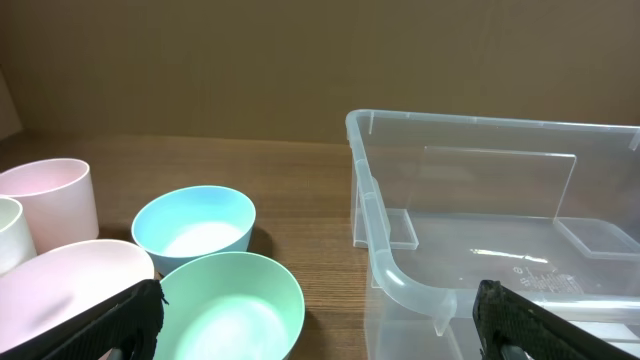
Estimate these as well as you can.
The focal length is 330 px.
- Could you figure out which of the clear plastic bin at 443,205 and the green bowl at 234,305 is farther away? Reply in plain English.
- When the clear plastic bin at 443,205 and the green bowl at 234,305 are compared by camera distance, the farther is the clear plastic bin.
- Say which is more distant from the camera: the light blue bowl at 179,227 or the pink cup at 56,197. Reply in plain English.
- In terms of distance to the camera, between the light blue bowl at 179,227 and the pink cup at 56,197 the larger belongs to the light blue bowl.
